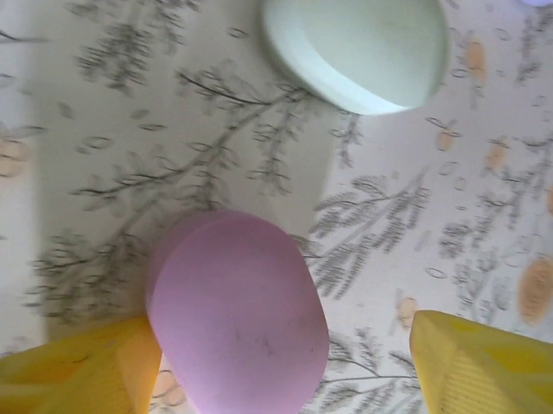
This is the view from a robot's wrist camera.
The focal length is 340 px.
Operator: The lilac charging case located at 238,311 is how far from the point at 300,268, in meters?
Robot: Approximately 0.017 m
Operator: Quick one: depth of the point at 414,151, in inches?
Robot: Approximately 5.4 in
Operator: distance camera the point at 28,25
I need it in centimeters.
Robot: Approximately 7.6 cm
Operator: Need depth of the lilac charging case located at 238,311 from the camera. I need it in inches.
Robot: Approximately 2.9 in
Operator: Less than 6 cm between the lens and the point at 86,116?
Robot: No
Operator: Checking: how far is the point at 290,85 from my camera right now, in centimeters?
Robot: Approximately 10.9 cm
